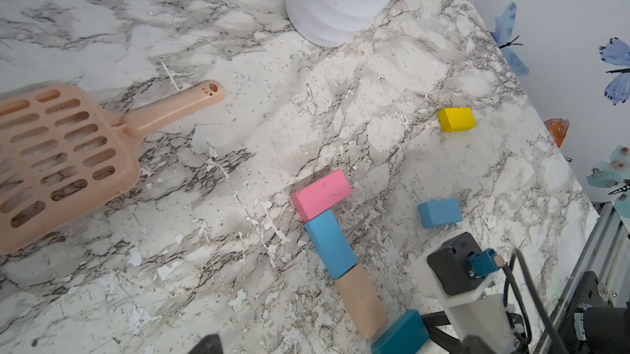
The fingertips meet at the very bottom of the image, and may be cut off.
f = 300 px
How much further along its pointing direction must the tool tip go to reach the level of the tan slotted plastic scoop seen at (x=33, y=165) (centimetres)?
12cm
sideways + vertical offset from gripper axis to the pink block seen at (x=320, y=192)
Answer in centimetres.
Left: 2cm; down: 6cm
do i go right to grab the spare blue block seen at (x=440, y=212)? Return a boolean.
True
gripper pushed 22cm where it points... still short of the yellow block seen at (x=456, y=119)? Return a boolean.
True
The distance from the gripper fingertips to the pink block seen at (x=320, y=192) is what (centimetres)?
21cm
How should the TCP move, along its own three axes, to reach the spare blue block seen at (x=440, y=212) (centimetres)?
Right: 13cm; down: 12cm; forward: 25cm
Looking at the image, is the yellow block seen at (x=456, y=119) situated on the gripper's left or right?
Right
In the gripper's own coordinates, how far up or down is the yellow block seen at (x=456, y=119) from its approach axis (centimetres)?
Down: 4cm
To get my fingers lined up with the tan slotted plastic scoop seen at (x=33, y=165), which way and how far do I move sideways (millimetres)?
Left: 205mm
